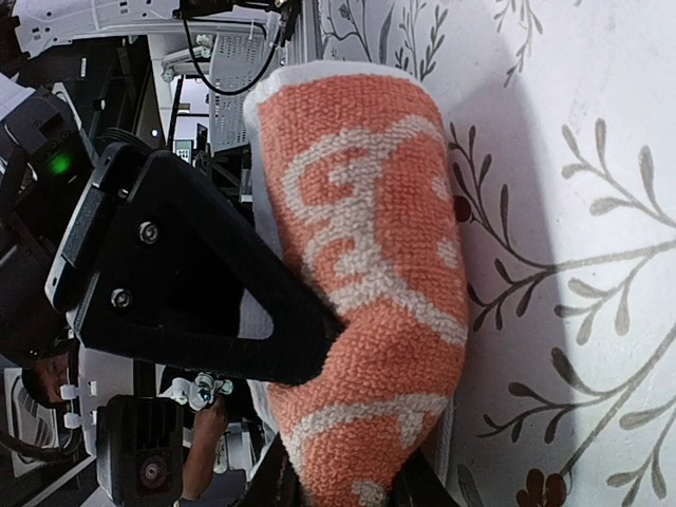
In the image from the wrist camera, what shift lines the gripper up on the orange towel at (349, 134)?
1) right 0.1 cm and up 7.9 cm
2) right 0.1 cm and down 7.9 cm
1
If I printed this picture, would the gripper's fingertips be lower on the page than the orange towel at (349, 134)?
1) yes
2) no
1
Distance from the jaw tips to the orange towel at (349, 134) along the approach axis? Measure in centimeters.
1.0 cm
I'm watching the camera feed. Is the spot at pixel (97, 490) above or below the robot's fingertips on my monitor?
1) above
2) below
2
